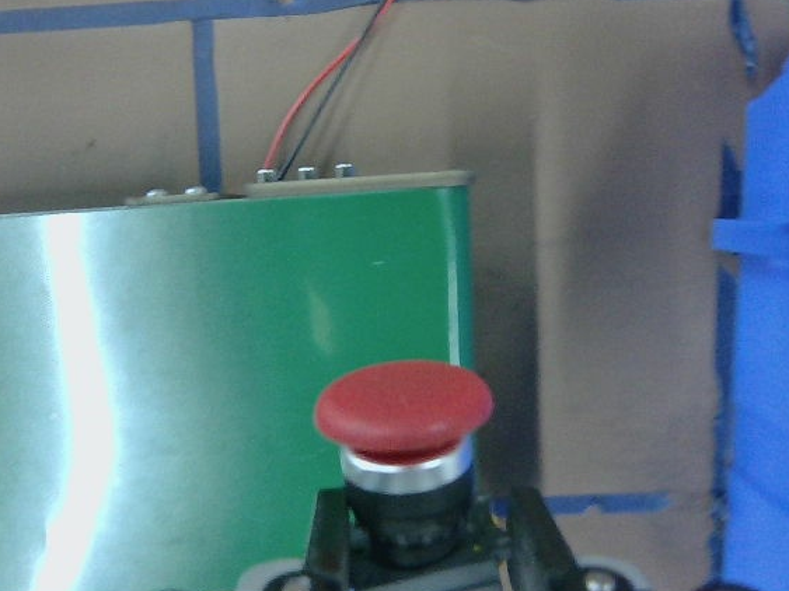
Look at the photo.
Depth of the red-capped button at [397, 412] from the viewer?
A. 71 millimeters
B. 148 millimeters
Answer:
B. 148 millimeters
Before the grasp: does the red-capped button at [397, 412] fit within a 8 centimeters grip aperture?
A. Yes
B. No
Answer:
A. Yes
